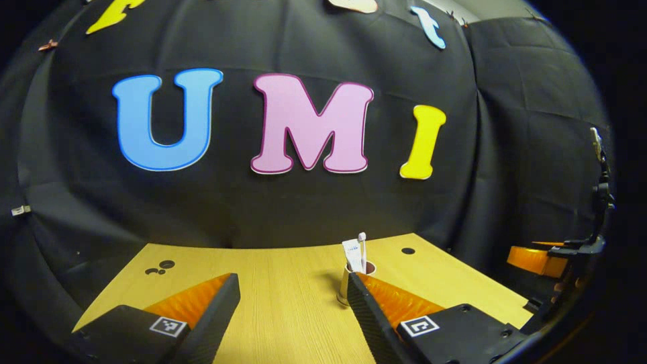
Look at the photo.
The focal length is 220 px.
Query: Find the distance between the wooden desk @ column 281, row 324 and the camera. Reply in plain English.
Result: The depth at the wooden desk @ column 281, row 324 is 371 mm.
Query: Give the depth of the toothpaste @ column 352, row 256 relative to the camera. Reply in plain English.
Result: The distance between the lens and the toothpaste @ column 352, row 256 is 517 mm.
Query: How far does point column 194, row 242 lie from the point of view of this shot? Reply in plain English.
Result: Point column 194, row 242 appears at a camera distance of 604 mm.
